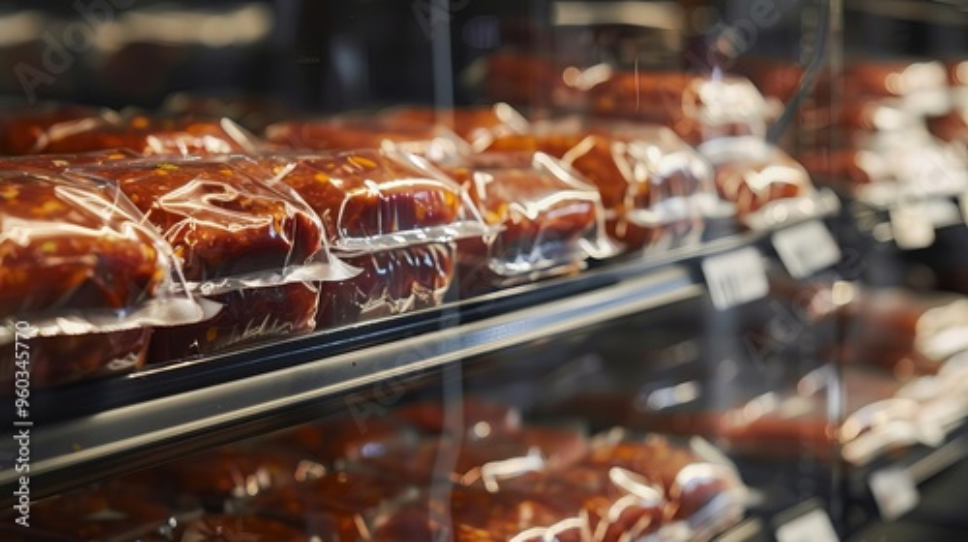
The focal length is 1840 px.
Q: Report the point-to-point distance between the surface at (86, 240) and the price tag near (806, 248). (Unit: meters)
A: 0.77m
Q: Tell me the distance from the viewpoint to the price tag near (806, 248). (Unit: meters)
A: 1.54m
Q: Does the surface at (783, 179) or the surface at (80, 345) sit farther from the camera?
A: the surface at (783, 179)
Q: How far from the camera would you say the surface at (86, 240) is? (Unit: meters)
A: 0.92m
Q: Depth reading at the surface at (361, 30)? (Unit: meters)
A: 1.42m
Q: Measure how far the surface at (80, 345) and the surface at (361, 30) are from each other. (Unit: meters)
A: 0.56m
